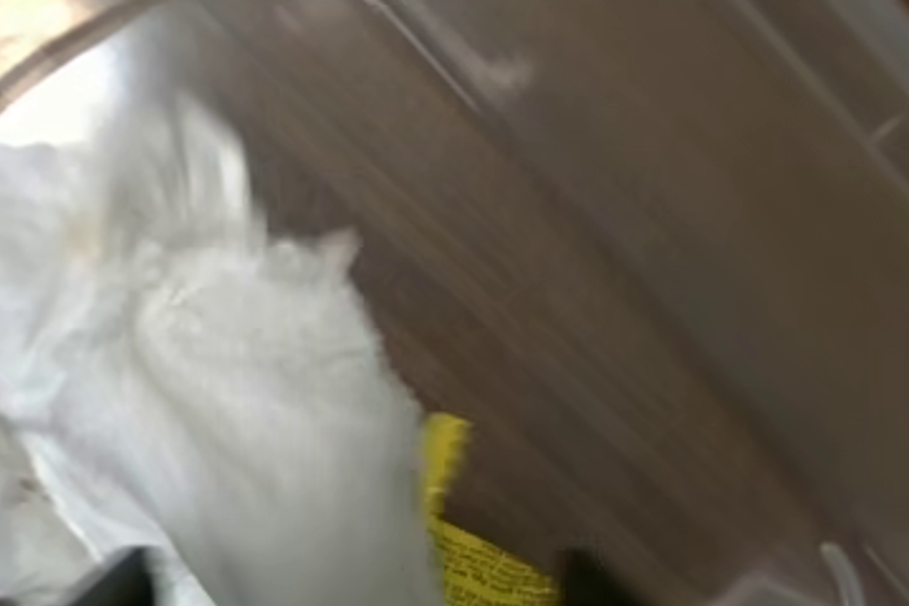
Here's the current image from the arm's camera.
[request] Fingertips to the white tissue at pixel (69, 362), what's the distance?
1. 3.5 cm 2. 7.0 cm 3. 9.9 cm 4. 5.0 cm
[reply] 3.
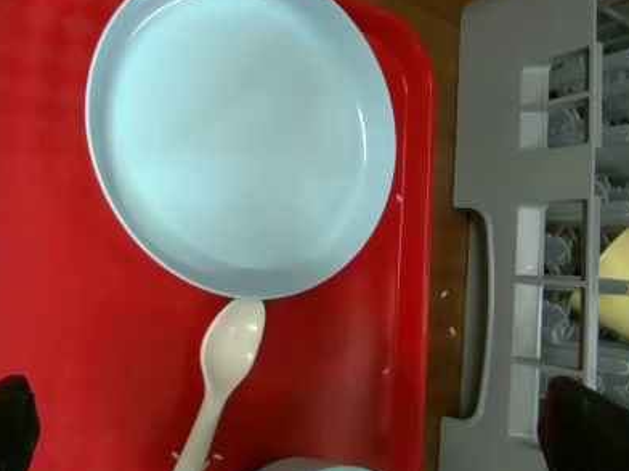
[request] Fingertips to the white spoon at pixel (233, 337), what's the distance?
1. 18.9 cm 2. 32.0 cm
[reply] 1.
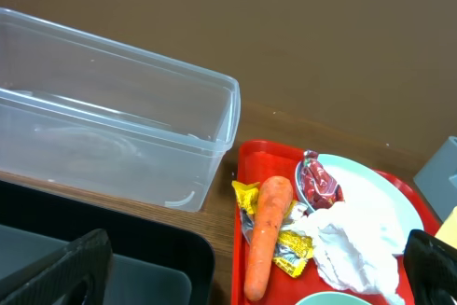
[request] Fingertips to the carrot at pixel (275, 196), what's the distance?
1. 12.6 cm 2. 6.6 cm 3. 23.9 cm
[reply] 3.
